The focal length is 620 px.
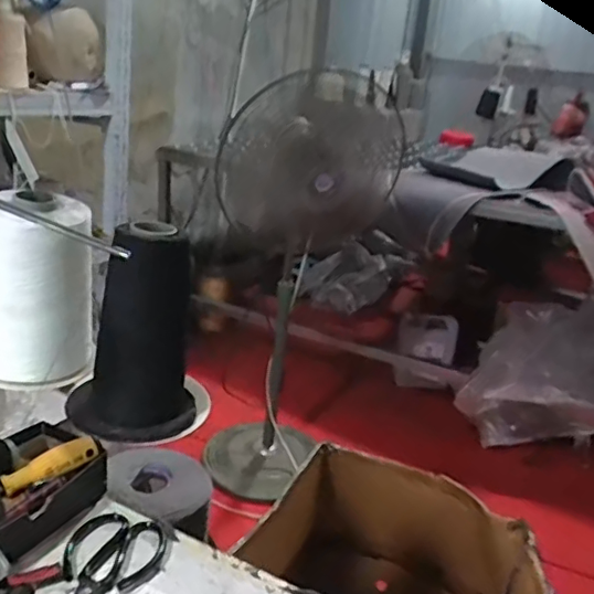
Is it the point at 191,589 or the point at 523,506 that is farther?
the point at 523,506

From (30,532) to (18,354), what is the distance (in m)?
0.22

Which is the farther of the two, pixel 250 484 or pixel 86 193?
pixel 86 193

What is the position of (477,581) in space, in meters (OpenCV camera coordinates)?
(0.322, 0.507, 1.106)

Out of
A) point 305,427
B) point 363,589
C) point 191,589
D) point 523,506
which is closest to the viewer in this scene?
point 191,589

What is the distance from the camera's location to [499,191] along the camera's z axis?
7.327 feet

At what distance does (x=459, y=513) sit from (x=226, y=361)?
116.2cm

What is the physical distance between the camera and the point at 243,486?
6.781ft

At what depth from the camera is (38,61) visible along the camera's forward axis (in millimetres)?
1721

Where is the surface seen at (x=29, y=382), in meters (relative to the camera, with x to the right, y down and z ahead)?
(-0.247, 0.079, 0.573)

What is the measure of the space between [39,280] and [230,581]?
35.2 cm

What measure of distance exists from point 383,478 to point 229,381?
105.5 centimetres

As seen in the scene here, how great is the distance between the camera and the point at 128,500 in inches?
38.62

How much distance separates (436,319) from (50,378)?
2.20 m

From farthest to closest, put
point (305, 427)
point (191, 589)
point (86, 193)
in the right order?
point (86, 193) > point (305, 427) > point (191, 589)

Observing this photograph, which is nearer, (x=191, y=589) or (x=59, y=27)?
(x=191, y=589)

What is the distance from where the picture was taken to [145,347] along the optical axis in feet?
1.72

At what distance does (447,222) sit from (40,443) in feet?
4.77

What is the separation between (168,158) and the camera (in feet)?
8.22

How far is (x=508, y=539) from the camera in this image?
104.2 cm

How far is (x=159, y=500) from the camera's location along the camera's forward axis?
3.327ft

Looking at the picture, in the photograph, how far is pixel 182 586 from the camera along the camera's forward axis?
2.030 ft

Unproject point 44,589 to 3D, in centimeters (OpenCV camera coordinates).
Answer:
(-24.0, 27.7, 58.9)
